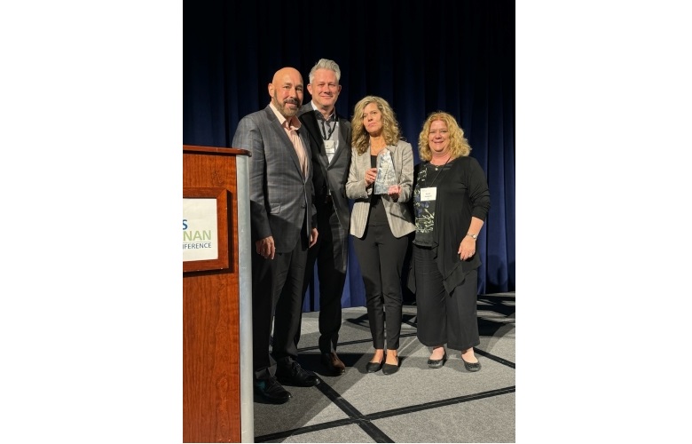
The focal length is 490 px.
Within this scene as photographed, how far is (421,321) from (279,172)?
1051mm

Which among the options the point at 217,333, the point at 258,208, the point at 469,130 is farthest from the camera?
the point at 469,130

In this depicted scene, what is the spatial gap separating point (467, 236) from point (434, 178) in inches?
12.5

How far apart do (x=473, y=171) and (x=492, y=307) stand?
2019 millimetres

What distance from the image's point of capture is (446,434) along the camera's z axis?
1662 millimetres

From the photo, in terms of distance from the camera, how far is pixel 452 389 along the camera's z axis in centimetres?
211

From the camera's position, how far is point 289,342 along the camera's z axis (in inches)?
87.3

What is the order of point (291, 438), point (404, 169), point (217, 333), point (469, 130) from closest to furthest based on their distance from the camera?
1. point (217, 333)
2. point (291, 438)
3. point (404, 169)
4. point (469, 130)

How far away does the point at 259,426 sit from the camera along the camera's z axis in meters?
1.73

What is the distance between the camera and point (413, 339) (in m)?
3.01

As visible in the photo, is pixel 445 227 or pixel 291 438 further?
pixel 445 227

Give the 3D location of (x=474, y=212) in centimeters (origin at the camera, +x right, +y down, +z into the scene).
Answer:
(61, -4, 233)

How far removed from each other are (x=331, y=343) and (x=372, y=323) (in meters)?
0.22

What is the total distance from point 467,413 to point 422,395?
0.78ft

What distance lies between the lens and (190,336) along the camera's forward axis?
1.30 metres

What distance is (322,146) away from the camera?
91.4 inches

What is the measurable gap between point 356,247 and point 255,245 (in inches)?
21.6

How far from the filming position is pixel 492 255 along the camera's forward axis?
488 cm

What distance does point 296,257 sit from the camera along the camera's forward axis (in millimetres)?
2160

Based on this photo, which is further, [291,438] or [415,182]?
[415,182]

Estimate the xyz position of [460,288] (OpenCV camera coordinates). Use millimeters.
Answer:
(557, 320, 2393)

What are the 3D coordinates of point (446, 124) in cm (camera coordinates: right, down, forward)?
(48, -47, 238)
